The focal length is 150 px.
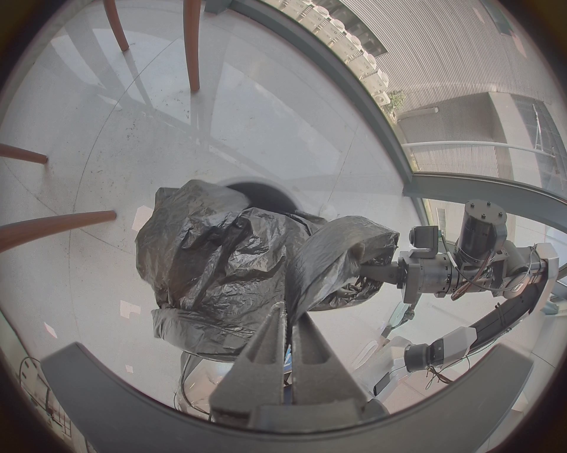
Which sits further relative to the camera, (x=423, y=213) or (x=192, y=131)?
(x=423, y=213)

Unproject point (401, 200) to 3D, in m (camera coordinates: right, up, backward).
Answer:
(0.840, 0.184, -0.918)

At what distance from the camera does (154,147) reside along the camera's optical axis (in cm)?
29.4

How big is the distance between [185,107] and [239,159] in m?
0.220

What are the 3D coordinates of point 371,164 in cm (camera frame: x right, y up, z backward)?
(44.6, 31.7, -68.0)

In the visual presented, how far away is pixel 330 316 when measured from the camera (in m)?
0.860

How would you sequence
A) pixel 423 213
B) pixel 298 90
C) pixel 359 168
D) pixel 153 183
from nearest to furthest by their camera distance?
pixel 153 183 → pixel 298 90 → pixel 359 168 → pixel 423 213

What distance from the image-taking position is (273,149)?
17.69 inches

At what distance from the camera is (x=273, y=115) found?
42.0 centimetres

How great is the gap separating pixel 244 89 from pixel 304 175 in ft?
1.124

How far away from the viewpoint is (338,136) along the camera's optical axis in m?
0.552

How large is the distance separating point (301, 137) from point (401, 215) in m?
0.957

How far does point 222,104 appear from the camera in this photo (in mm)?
345

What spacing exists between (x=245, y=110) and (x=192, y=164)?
0.223 metres

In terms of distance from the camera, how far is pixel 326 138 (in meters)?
0.529

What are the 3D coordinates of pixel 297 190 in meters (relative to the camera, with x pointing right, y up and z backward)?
(0.049, 0.123, -0.523)

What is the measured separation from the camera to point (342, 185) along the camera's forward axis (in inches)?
24.21

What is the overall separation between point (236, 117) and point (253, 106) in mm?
67

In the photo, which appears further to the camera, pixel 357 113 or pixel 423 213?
pixel 423 213

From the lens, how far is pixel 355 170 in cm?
63.5

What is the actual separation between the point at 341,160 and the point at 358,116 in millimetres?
267

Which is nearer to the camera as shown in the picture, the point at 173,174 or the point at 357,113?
the point at 173,174

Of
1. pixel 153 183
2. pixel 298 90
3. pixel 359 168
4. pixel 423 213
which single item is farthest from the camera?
pixel 423 213
